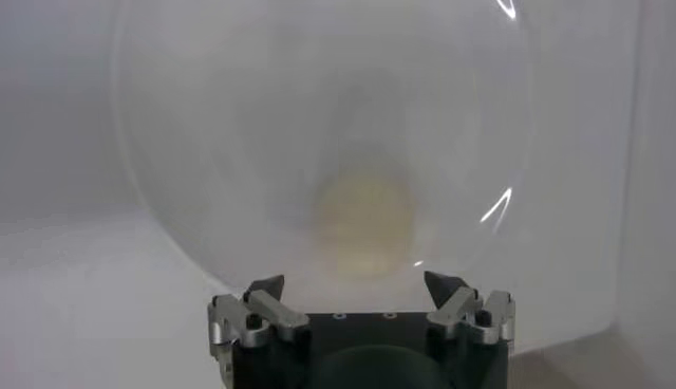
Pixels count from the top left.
### What's the 3D distance the point at column 357, row 303 to the point at column 322, row 82, in inches?
6.9 inches

### Taking depth into account, what's the distance between the point at column 507, row 173 and the point at column 118, row 318, in inches?
13.1 inches

### Say the depth of the point at column 322, row 82. Measure in inches.
10.0 inches

### What's the as-the-crow-flies distance from the point at column 169, row 310 to the point at column 194, row 307, in inches?
0.7 inches

### ok so the point at column 169, row 310 and the point at column 602, row 143, which one is further away from the camera in this shot
the point at column 602, row 143

### From the camera's viewpoint, is the point at column 357, row 303 closer in than the point at column 194, row 307? Write 1 for yes and 0 for no.
0

### What distance separates the point at column 507, row 173 from the camera, in inches?
12.5 inches

